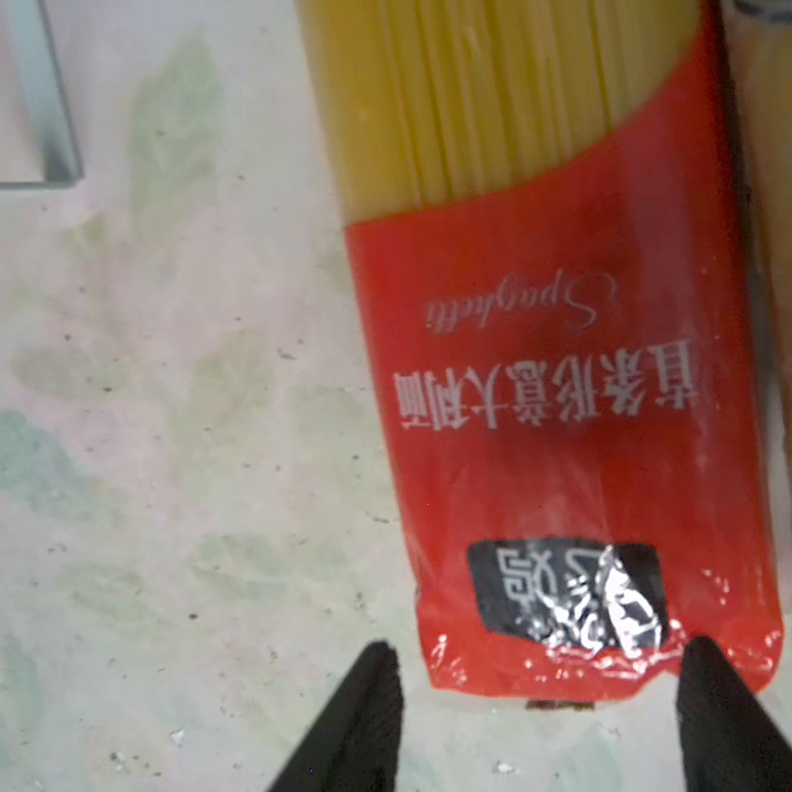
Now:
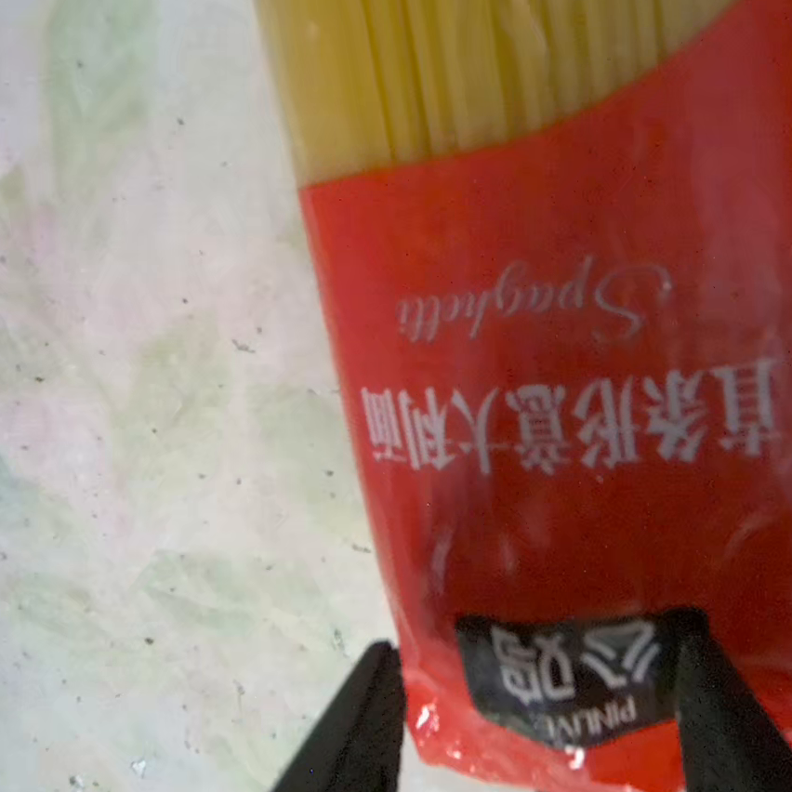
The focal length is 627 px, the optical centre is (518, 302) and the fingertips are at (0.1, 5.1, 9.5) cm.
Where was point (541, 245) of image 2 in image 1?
[529, 261]
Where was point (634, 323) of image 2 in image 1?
[593, 316]
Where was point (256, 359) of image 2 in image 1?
[296, 365]
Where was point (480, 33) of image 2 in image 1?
[489, 117]
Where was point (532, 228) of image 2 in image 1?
[523, 249]
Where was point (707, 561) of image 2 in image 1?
[652, 493]
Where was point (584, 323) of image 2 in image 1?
[558, 316]
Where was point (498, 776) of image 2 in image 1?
[497, 689]
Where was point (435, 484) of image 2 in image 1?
[452, 441]
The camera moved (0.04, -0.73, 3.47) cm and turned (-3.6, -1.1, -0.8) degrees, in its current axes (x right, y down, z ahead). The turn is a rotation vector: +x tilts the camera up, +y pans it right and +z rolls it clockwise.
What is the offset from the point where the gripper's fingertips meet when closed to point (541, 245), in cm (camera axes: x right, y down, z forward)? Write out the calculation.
Match in image 1: (529, 261)
Lens distortion: small
Corrected for the turn = (529, 261) rotated by (3.6, 1.1, 0.8) degrees = (542, 221)
Disparity in y = 221 - 245 = -24 px
Pixels from centre = 221 - 302 = -81 px
Depth = (focal length * move down - pixels from centre * move ahead) / disparity = (627 * (-0.73) - (-81) * 3.47) / (-24) = (-457.71 - (-281.07)) / (-24) = -176.64 / (-24) = 7.4 cm
Right of the camera = (x - centre x) * depth / focal length = (541 - 518) * 7.4 / 627 = 0.3 cm
Down from the camera = (y - centre y) * depth / focal length = (245 - 302) * 7.4 / 627 = -0.7 cm
Offset = (right, down, depth) - fingertips = (0.3, -0.7, 7.4) - (0.1, 5.1, 9.5) = (0.2, -5.8, -2.1) cm
Is that point where the fingertips would close? no
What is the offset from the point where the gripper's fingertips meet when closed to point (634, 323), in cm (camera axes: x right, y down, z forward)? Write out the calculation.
Match in image 1: (593, 316)
Lens distortion: small
Corrected for the turn = (593, 316) rotated by (3.6, 1.1, 0.8) degrees = (605, 278)
Disparity in y = 278 - 323 = -45 px
Pixels from centre = 278 - 302 = -24 px
Depth = (focal length * move down - pixels from centre * move ahead) / disparity = (627 * (-0.73) - (-24) * 3.47) / (-45) = (-457.71 - (-83.28)) / (-45) = -374.43 / (-45) = 8.3 cm
Right of the camera = (x - centre x) * depth / focal length = (634 - 518) * 8.3 / 627 = 1.5 cm
Down from the camera = (y - centre y) * depth / focal length = (323 - 302) * 8.3 / 627 = 0.3 cm
Offset = (right, down, depth) - fingertips = (1.5, 0.3, 8.3) - (0.1, 5.1, 9.5) = (1.4, -4.8, -1.2) cm
Is that point where the fingertips would close? no
